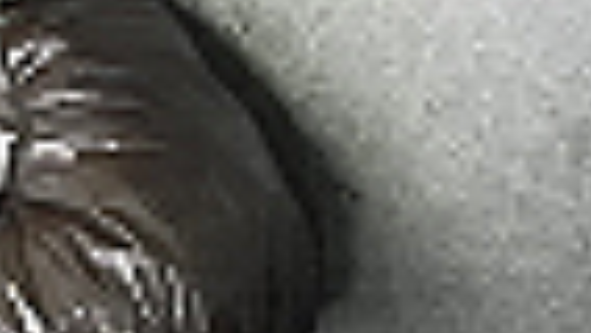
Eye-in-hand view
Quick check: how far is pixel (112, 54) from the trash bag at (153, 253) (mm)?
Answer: 113
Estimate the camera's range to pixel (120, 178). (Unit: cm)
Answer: 36.1
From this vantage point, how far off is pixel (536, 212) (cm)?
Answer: 36.2
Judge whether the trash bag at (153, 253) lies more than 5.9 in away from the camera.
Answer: yes
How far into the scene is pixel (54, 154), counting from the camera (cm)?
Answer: 37.9
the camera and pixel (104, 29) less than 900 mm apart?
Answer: yes
